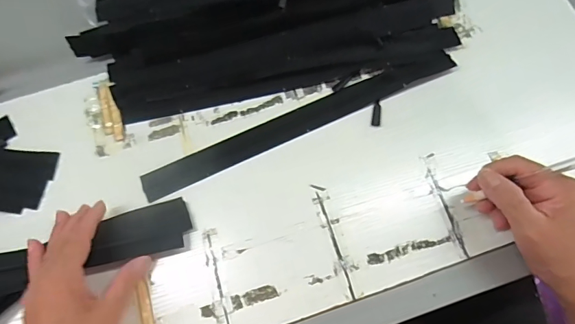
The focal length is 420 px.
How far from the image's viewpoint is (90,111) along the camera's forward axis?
0.458 meters

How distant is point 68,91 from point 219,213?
0.738ft

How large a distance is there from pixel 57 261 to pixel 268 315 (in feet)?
0.601

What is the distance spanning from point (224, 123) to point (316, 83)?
110 millimetres

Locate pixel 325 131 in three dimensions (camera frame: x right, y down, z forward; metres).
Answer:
(0.040, -0.032, 0.439)

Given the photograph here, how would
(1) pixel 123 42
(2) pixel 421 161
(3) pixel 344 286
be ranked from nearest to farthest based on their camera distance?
(3) pixel 344 286 < (2) pixel 421 161 < (1) pixel 123 42

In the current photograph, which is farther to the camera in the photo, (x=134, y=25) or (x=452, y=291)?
(x=134, y=25)

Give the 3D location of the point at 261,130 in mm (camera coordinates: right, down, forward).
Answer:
(-28, -34, 452)

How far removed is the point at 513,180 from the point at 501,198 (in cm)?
2.3

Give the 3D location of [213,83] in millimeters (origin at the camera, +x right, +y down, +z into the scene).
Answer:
(-81, -86, 461)

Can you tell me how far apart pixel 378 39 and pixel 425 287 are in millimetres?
260

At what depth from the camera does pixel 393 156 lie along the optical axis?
17.12 inches

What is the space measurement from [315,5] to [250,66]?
0.108m

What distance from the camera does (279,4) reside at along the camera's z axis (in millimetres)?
479

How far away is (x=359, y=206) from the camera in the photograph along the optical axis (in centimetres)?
41.4

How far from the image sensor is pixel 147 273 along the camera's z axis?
1.304ft

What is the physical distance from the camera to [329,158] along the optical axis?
1.419 ft

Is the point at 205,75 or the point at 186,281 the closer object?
the point at 186,281

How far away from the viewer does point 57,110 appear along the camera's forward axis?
1.513 feet

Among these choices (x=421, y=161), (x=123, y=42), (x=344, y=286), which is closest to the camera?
(x=344, y=286)

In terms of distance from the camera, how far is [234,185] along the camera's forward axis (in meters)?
0.419

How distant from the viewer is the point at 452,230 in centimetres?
40.3
